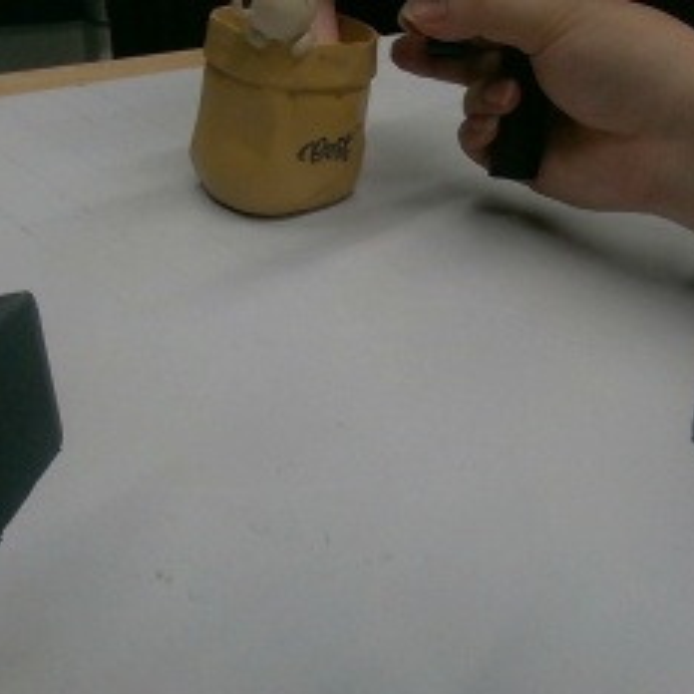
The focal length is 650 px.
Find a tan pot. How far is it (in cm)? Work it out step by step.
Pixel: (279, 127)
Edge pixels: (200, 103), (363, 123)
Span in pixels = sqrt((363 - 200)^2 + (123 - 103)^2) = 164 px
Actual span: about 7.4 cm
Depth = focal length * actual span / span in pixels = 650 * 7.4 / 164 = 29.3 cm
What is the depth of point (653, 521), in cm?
19.2
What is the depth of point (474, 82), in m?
0.312
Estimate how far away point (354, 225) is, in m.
0.314
